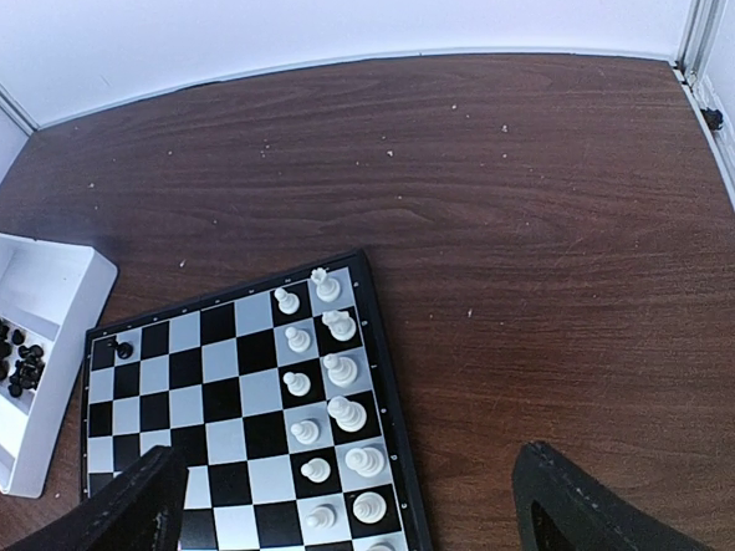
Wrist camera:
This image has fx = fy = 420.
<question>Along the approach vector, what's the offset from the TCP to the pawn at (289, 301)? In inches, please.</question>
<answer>Looks like 8.1 in.</answer>
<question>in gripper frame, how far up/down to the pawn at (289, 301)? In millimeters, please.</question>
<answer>The gripper should go 72 mm down.</answer>
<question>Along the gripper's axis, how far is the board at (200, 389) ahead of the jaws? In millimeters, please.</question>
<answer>166 mm.</answer>
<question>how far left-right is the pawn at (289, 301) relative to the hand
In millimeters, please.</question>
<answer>Close to 42 mm left.</answer>
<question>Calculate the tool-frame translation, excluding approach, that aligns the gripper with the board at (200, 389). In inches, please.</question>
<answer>Go 4.3 in left and 5.1 in down.</answer>
